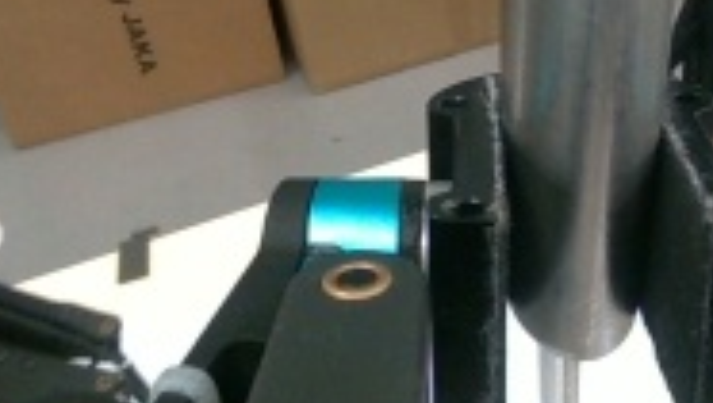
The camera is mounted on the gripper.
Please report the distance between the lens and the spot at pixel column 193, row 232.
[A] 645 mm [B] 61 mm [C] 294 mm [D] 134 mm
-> A
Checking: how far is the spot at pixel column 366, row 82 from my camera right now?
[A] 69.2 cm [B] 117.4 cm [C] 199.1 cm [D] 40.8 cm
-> C
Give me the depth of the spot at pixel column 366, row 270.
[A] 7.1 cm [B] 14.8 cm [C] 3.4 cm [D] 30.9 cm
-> A
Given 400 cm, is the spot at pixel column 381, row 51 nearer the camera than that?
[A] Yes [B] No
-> A
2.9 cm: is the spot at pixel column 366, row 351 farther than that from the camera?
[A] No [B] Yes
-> B
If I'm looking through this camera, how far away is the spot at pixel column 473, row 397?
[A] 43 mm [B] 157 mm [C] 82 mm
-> C
